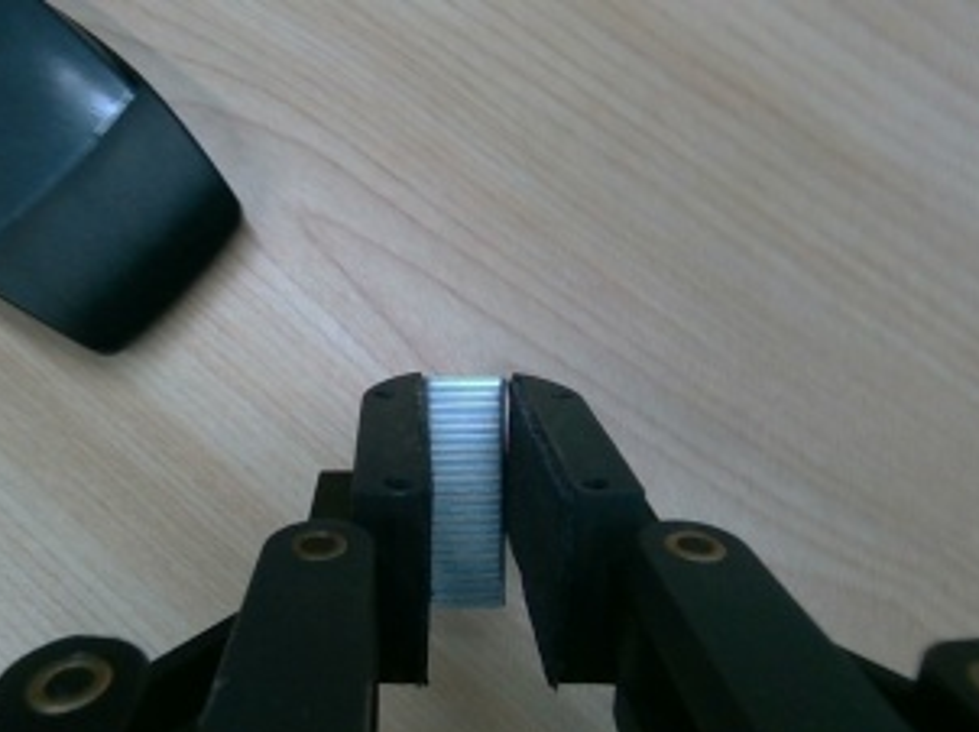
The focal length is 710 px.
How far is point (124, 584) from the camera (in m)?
0.126
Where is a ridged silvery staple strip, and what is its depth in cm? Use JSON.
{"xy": [461, 396], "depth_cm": 10.9}
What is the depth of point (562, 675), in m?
0.079
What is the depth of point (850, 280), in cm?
13.7
